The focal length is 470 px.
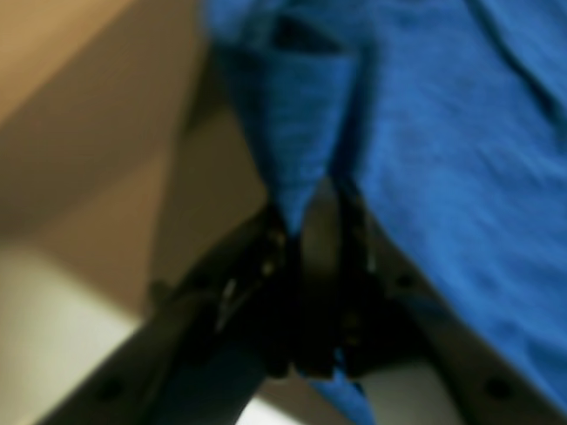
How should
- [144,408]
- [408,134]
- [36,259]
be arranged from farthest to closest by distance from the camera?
1. [408,134]
2. [36,259]
3. [144,408]

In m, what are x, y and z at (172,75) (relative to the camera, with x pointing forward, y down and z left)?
(0.168, -0.047, 0.038)

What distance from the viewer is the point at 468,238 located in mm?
205

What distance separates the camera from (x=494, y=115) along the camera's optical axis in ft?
0.73

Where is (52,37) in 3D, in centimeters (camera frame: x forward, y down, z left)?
(15.3, -5.4, 7.1)

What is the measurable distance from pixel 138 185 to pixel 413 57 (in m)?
0.13

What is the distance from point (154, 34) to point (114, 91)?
0.086 feet

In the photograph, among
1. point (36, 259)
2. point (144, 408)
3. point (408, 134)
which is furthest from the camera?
point (408, 134)

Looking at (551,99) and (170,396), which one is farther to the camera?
(551,99)

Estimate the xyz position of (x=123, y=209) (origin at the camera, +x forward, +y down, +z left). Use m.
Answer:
(0.153, -0.001, 0.050)

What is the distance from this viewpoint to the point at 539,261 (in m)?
0.22

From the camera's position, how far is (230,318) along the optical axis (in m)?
0.08

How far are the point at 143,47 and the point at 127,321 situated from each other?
0.09m

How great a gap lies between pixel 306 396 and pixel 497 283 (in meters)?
0.10

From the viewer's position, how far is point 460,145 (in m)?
0.21

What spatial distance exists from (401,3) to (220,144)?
0.11 meters

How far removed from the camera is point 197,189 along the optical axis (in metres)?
0.17

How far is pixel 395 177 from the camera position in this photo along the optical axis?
0.19m

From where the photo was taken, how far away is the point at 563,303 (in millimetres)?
227

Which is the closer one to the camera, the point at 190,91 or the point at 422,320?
the point at 422,320

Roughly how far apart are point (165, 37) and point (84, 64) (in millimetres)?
30

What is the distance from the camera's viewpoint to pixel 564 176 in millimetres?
237

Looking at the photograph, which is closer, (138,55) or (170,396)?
(170,396)
